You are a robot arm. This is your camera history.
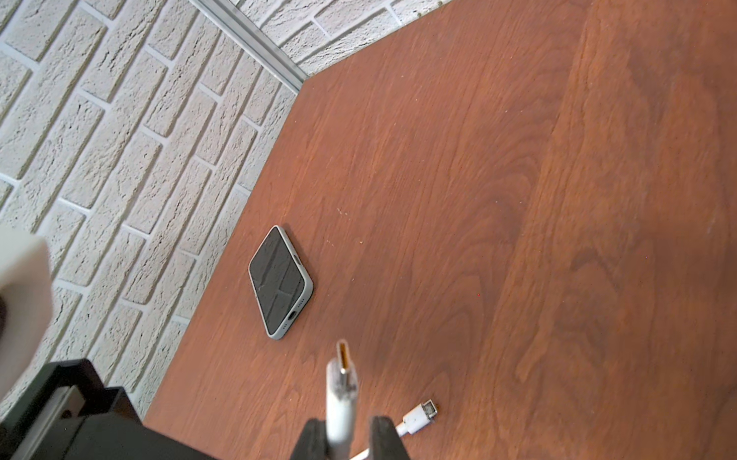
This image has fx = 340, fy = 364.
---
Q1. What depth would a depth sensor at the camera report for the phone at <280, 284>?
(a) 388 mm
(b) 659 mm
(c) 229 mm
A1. a

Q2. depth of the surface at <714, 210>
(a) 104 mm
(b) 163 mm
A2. b

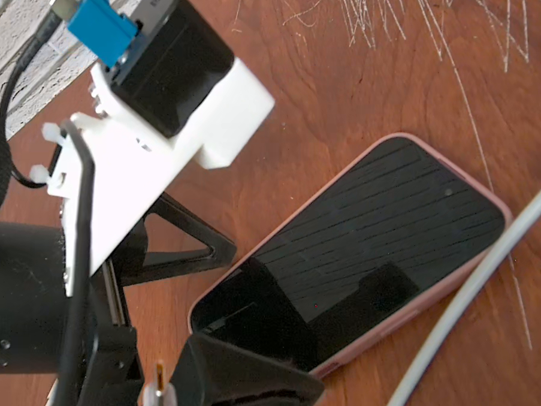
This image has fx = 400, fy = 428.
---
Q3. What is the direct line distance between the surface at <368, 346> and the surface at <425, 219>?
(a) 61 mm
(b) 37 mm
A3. a

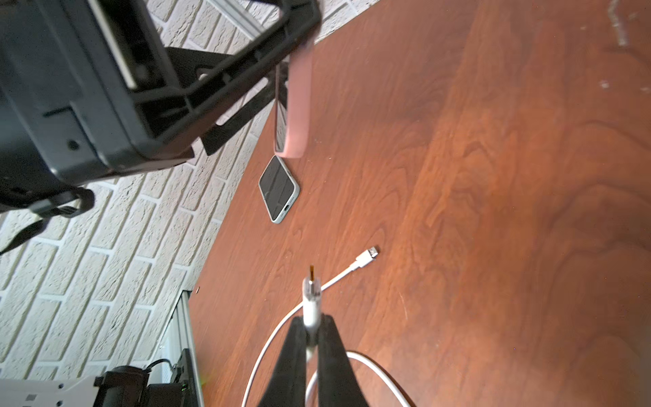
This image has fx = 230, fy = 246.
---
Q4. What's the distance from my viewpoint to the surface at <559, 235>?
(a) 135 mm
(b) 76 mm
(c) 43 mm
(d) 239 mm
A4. a

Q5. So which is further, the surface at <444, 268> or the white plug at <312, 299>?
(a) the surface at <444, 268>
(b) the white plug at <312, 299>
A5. a

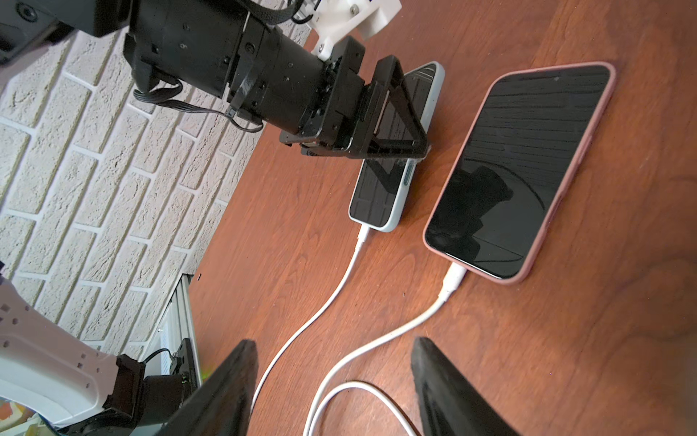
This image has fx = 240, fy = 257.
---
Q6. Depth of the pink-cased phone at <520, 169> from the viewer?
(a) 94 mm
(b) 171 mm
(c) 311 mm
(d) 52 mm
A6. b

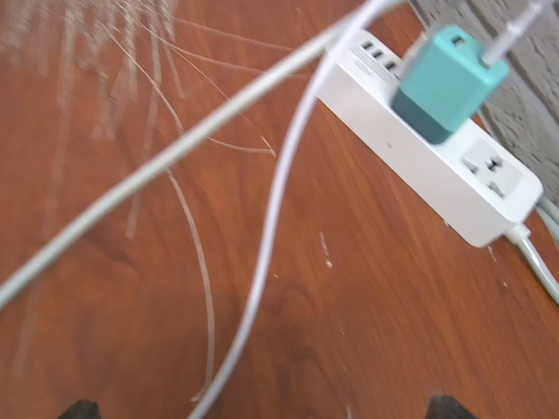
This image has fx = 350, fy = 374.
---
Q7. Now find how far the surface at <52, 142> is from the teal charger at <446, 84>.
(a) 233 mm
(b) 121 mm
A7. a

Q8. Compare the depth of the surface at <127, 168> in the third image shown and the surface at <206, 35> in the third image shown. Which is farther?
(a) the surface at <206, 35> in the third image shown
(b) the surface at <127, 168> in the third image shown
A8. a

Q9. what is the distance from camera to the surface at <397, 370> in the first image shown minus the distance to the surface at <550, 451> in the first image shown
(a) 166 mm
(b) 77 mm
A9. b

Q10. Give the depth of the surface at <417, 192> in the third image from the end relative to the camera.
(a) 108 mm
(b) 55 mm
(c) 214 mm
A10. c

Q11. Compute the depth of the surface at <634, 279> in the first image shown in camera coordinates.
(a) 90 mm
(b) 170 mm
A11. b

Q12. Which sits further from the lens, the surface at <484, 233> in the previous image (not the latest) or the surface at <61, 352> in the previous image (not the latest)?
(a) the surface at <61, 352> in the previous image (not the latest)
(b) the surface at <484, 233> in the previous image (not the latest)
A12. a

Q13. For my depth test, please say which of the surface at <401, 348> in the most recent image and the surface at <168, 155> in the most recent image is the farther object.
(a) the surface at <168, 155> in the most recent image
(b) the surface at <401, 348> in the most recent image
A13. a

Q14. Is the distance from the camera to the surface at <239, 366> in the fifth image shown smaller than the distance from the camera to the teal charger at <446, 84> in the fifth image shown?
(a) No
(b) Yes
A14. b

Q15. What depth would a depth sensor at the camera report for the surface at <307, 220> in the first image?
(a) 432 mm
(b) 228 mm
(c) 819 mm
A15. a

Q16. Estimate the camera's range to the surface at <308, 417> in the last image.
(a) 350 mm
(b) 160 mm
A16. b

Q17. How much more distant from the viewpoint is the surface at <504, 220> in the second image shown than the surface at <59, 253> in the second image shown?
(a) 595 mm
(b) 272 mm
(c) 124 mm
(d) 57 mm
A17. d

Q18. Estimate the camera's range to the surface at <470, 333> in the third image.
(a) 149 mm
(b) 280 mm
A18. a

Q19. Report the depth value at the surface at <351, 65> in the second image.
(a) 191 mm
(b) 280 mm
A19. b

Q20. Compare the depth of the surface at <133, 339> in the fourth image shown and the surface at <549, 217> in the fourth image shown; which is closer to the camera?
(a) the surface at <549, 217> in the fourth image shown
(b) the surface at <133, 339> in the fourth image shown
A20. a

